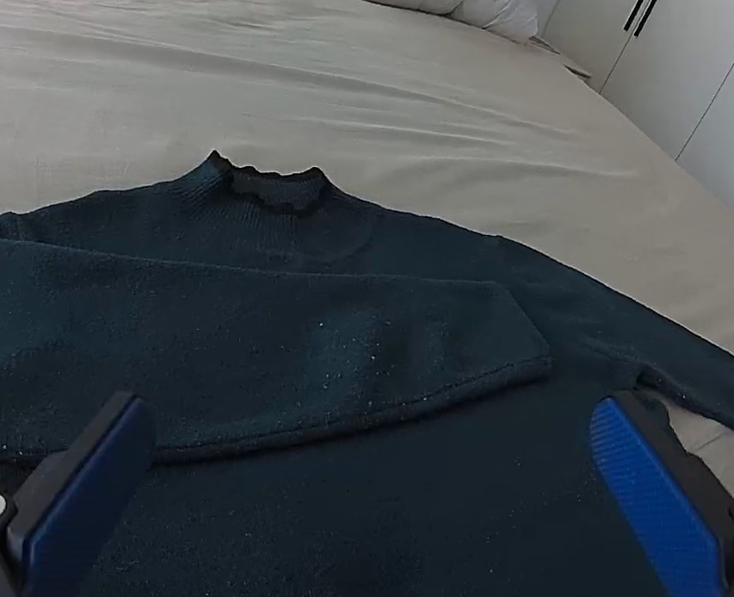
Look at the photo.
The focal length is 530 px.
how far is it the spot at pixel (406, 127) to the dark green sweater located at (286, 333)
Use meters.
approximately 0.381 m
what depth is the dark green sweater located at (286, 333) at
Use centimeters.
approximately 28.1 cm
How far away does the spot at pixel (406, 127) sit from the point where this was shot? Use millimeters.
approximately 583 mm
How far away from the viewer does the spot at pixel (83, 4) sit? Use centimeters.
approximately 56.0 cm
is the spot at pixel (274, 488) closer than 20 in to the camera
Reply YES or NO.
YES
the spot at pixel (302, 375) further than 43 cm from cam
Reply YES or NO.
NO
